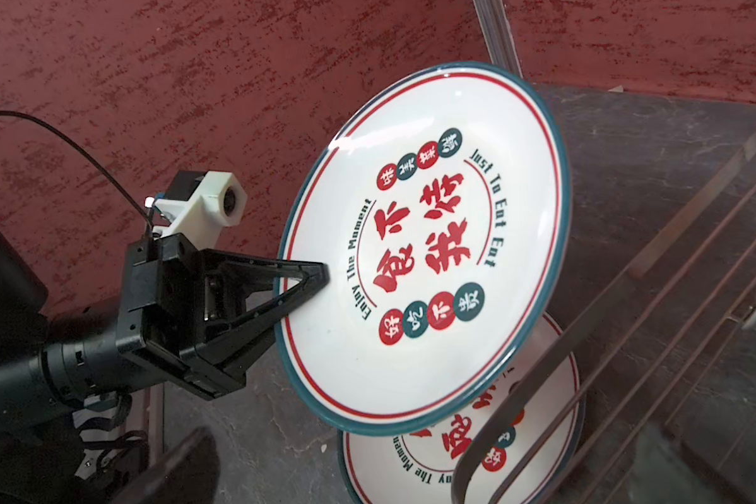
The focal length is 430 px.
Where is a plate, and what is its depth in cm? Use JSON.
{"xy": [429, 214], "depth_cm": 24.4}
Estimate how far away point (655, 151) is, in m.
0.483
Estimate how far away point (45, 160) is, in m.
0.529
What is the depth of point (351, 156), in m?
0.296
